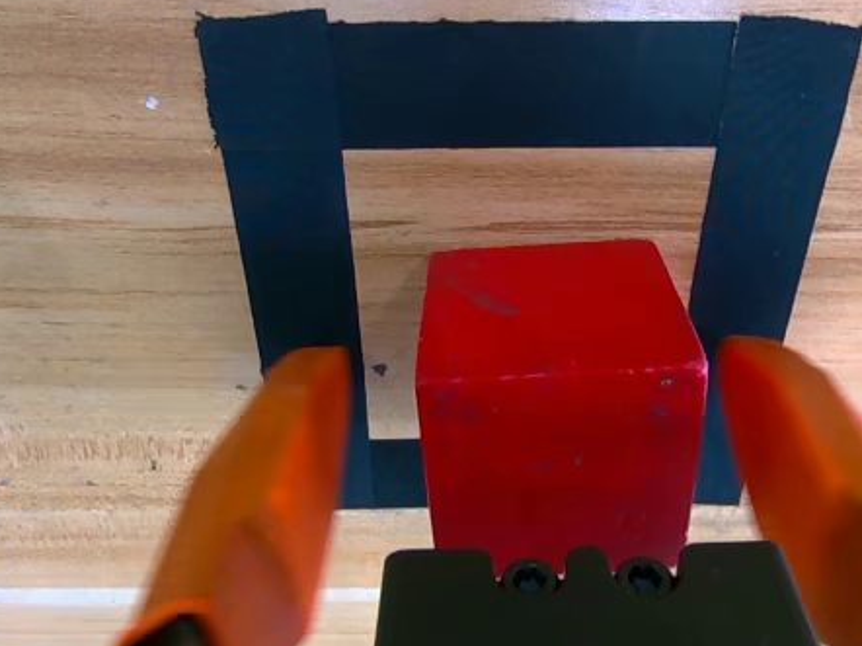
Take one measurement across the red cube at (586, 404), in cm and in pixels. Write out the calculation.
Physical span ~ 4.1 cm
Edges: (420, 413), (705, 399)
Span in the image = sqrt((705 - 420)**2 + (413 - 399)**2) = 285 px
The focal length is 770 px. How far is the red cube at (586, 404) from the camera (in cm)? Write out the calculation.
Distance = focal length * physical span / span in the image = 770 * 4.1 / 285 = 11.1 cm
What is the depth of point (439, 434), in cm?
11.4
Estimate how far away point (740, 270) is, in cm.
14.1
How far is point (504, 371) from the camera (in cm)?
11.1
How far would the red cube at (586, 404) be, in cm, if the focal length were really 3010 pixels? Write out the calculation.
Distance = focal length * physical span / span in the image = 3010 * 4.1 / 285 = 43.3 cm
